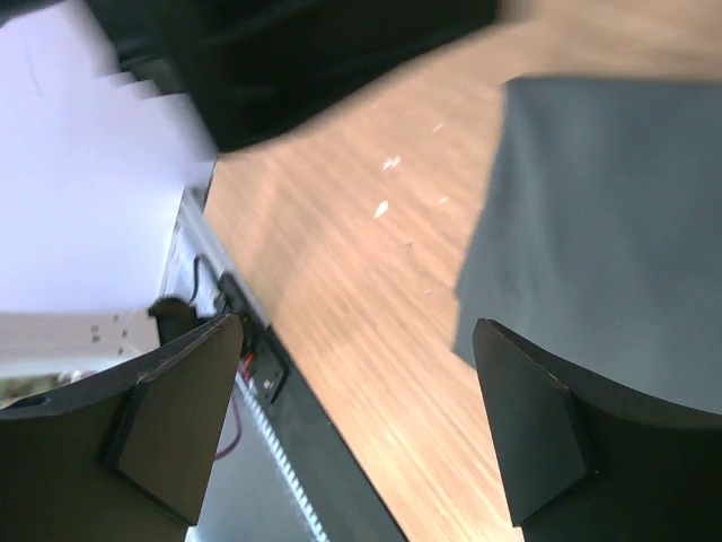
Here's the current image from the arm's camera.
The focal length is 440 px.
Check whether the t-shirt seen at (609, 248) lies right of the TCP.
yep

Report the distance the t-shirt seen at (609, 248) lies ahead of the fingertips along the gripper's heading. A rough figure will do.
About 84 mm.

